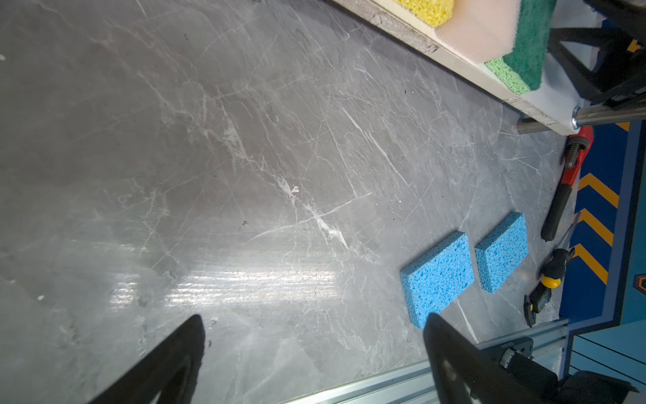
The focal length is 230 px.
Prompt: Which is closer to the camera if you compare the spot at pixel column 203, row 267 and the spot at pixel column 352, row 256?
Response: the spot at pixel column 203, row 267

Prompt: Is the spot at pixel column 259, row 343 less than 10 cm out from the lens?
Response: no

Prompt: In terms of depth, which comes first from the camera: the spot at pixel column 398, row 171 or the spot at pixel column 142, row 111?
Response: the spot at pixel column 142, row 111

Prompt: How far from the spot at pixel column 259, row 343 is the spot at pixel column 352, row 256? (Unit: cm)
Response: approximately 11.9 cm

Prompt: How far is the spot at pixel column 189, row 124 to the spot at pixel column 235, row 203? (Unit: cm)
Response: approximately 6.5 cm

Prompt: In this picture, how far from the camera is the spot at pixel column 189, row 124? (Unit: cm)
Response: approximately 16.9 cm

